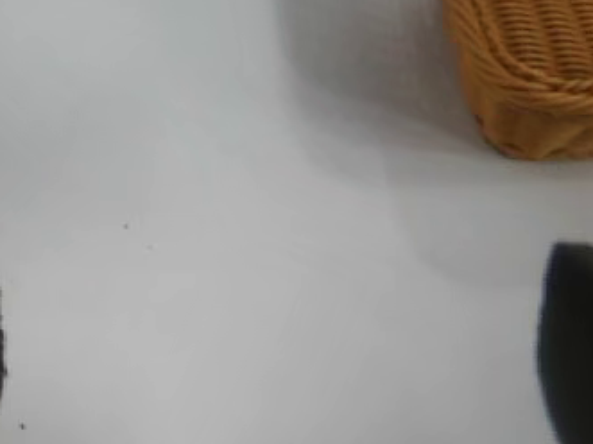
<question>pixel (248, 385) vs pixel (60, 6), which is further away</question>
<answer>pixel (60, 6)</answer>
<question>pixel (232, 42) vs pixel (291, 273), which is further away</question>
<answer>pixel (232, 42)</answer>
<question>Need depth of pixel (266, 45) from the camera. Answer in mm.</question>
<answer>472</answer>
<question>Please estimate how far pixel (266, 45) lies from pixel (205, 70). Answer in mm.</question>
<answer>36</answer>
